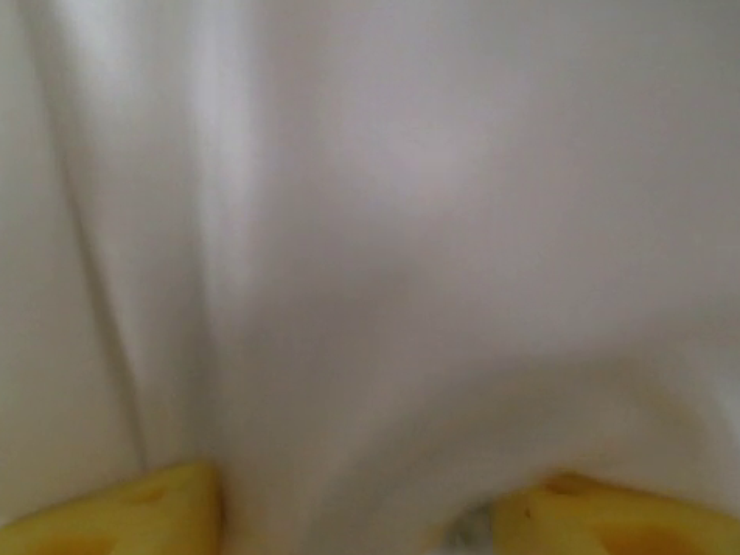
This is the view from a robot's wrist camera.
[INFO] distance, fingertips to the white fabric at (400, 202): 0.04 m.
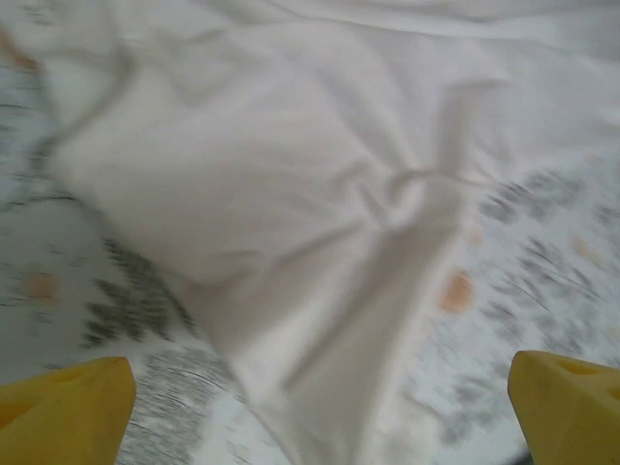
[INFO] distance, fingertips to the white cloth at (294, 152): 0.16 m.
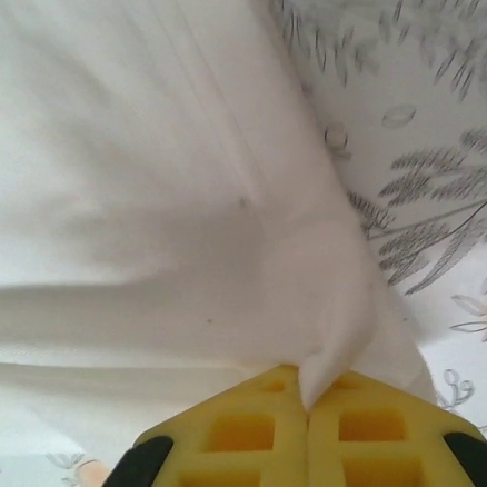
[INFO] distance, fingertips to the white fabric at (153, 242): 0.06 m.
